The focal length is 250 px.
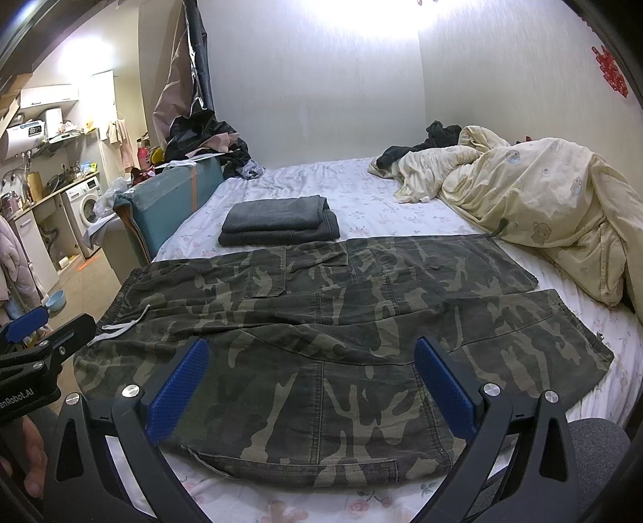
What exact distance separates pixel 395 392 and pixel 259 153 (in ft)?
5.640

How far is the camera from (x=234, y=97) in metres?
1.368

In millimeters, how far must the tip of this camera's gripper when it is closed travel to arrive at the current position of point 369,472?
172

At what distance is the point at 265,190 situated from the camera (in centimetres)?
111.4

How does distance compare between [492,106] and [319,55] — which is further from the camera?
[319,55]

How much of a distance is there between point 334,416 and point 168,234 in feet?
2.350

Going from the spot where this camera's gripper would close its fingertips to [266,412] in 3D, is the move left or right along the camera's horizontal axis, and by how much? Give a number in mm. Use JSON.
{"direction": "left", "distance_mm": 56}

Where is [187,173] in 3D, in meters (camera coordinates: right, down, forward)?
(-0.494, -0.376, 0.848)

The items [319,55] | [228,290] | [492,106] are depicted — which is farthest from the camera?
[319,55]

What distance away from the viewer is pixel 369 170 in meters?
1.279

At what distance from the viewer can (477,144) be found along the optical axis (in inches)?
32.27

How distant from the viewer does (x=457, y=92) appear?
1.052 meters

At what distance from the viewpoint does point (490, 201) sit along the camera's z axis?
1.804 ft

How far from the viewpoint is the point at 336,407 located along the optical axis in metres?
0.264

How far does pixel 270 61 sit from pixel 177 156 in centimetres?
97.9

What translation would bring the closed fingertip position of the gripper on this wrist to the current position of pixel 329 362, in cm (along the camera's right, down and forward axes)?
(2.4, 9.2, 19.1)

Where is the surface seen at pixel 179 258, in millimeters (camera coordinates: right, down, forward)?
(-357, -27, 606)

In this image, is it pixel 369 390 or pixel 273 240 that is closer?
pixel 369 390

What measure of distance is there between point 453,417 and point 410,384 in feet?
0.814

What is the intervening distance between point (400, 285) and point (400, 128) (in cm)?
164.7

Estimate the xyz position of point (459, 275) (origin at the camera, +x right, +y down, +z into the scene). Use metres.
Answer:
(0.302, 0.015, 0.441)

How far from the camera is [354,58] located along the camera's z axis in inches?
49.81

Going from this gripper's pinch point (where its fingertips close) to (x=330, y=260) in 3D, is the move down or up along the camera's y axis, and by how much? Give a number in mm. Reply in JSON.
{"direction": "up", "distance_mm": 54}

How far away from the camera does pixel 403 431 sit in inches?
8.82

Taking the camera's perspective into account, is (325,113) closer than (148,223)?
No

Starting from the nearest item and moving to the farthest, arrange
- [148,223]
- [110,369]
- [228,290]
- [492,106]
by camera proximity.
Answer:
[110,369], [228,290], [148,223], [492,106]

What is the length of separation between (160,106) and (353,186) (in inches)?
48.24
